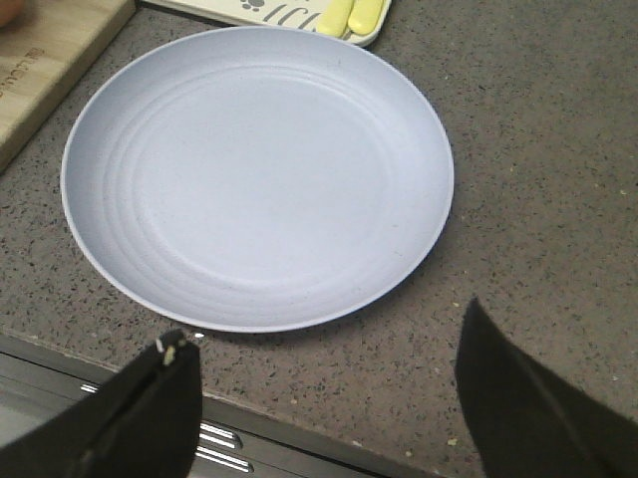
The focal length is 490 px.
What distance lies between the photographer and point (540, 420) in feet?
0.249

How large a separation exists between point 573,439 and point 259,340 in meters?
0.211

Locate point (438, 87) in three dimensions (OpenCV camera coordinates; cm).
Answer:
(9.3, -10.7, 37.5)

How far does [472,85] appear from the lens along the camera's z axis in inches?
14.85

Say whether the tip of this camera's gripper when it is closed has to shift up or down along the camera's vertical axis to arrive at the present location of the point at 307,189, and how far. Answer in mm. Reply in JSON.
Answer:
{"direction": "up", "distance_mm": 56}

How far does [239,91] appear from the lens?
0.353 metres

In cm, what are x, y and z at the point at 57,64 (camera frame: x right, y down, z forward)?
(-18.0, -11.4, 34.5)

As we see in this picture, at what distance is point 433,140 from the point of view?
31.1 cm

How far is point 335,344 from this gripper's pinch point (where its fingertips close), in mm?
152

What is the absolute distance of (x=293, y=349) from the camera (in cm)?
26.3

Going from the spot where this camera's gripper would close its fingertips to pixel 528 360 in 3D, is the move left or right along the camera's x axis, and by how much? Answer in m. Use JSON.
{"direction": "right", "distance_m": 0.037}

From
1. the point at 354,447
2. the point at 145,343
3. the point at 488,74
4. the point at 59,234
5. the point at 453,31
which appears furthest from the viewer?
the point at 453,31

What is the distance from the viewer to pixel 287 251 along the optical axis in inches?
11.45

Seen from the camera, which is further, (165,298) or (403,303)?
(403,303)

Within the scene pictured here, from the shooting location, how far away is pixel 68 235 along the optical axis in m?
0.296

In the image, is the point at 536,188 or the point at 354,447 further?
the point at 536,188

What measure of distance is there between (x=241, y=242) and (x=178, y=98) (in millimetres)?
122

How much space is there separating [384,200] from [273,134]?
9.0cm

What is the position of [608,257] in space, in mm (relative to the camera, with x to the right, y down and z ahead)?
(178, 18, 301)

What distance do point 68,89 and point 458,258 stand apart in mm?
290

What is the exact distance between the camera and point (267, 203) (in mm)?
308

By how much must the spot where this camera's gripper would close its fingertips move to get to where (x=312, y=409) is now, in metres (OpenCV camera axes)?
(-0.005, 0.059, 0.129)

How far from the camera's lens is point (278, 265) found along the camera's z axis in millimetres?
286

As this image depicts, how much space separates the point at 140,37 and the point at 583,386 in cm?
38.4

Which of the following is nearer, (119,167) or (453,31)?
(119,167)

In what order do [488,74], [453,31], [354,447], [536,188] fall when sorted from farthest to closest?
[453,31]
[488,74]
[536,188]
[354,447]

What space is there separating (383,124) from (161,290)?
0.181m
